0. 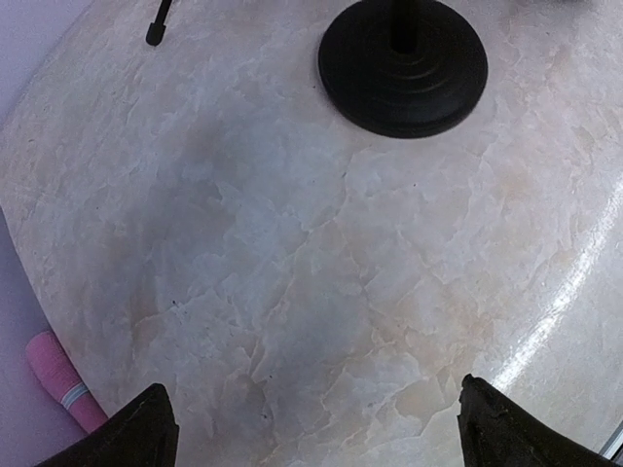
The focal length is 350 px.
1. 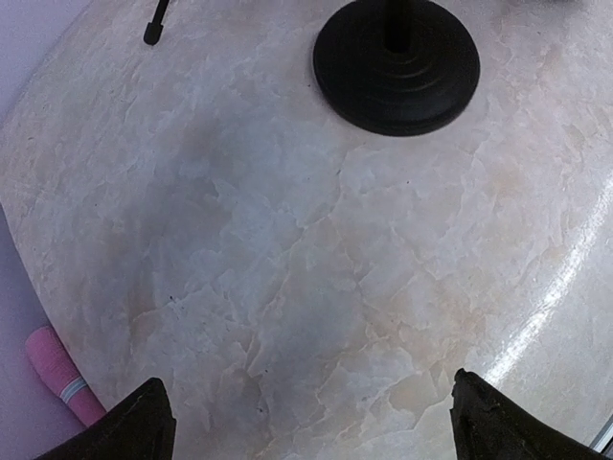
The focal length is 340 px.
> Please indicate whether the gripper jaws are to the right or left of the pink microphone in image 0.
Right.
